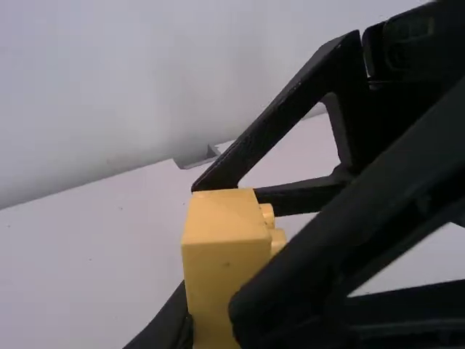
Q1. Shift needed to aim at the yellow block at <226, 270>, excluding any forward motion? A rough figure will do.
A1. left by 0 inches; up by 1 inch

